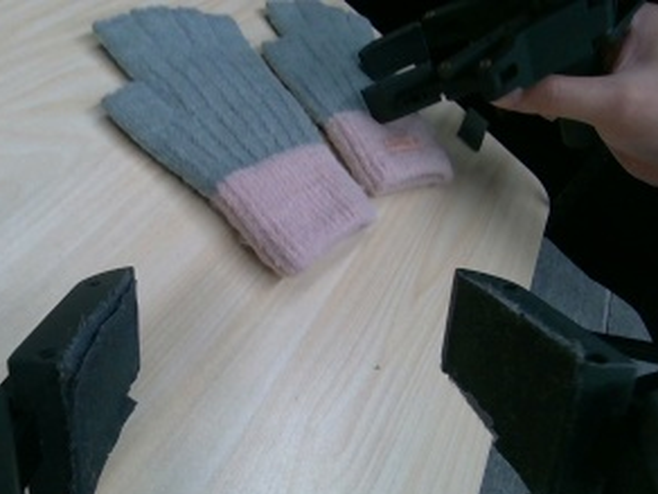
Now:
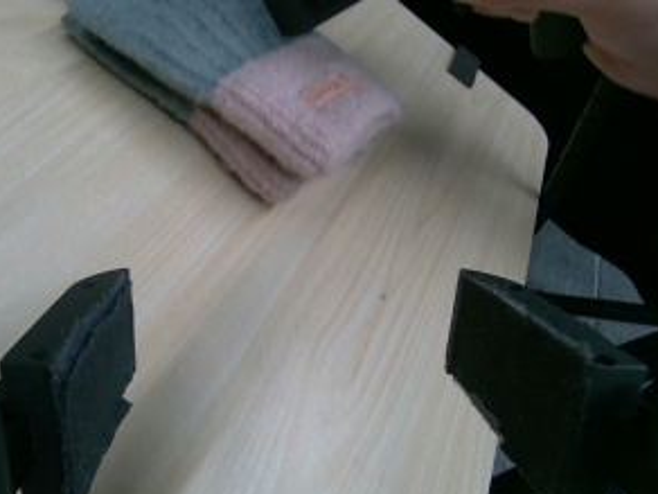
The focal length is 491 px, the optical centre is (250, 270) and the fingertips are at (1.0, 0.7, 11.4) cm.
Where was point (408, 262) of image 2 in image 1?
[403, 334]
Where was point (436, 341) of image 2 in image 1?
[423, 411]
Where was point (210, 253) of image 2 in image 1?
[220, 328]
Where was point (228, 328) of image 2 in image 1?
[234, 399]
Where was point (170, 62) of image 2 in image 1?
[182, 160]
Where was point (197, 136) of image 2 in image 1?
[218, 212]
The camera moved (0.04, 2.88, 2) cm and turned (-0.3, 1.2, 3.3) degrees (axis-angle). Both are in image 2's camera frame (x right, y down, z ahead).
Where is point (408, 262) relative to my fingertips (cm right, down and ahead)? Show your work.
Match in image 1: (403, 334)
Lens distortion: small
Corrected for the turn = (403, 334) rotated by (0.3, -1.2, -3.3) degrees = (395, 322)
Disparity in y = 322 − 262 = 60 px
Pixels from centre = 322 − 270 = 52 px
Depth = (focal length × move down − pixels from centre × move ahead) ÷ disparity = (491 × 2.88 − 52 × 2) ÷ 60 = (1414.08 − 104) ÷ 60 = 1310.08 ÷ 60 = 21.8 cm
Right of the camera = (x − centre x) × depth ÷ focal length = (408 − 250) × 21.8 ÷ 491 = 7.0 cm
Down from the camera = (y − centre y) × depth ÷ focal length = (262 − 270) × 21.8 ÷ 491 = -0.4 cm
From the fingertips = (right, down, depth) − fingertips = (7.0, -0.4, 21.8) − (1.0, 0.7, 11.4) = (6.0, -1.1, 10.4) cm
If I closed now, would that point be between the fingertips? no
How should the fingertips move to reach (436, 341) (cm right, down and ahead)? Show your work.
Match in image 1: (423, 411)
Lens distortion: small
Corrected for the turn = (423, 411) rotated by (0.3, -1.2, -3.3) degrees = (419, 397)
Disparity in y = 397 − 341 = 56 px
Pixels from centre = 397 − 270 = 127 px
Depth = (focal length × move down − pixels from centre × move ahead) ÷ disparity = (491 × 2.88 − 127 × 2) ÷ 56 = (1414.08 − 254) ÷ 56 = 1160.08 ÷ 56 = 20.7 cm
Right of the camera = (x − centre x) × depth ÷ focal length = (436 − 250) × 20.7 ÷ 491 = 7.8 cm
Down from the camera = (y − centre y) × depth ÷ focal length = (341 − 270) × 20.7 ÷ 491 = 3.0 cm
From the fingertips = (right, down, depth) − fingertips = (7.8, 3.0, 20.7) − (1.0, 0.7, 11.4) = (6.8, 2.3, 9.3) cm
If I closed now, would that point be between the fingertips? no
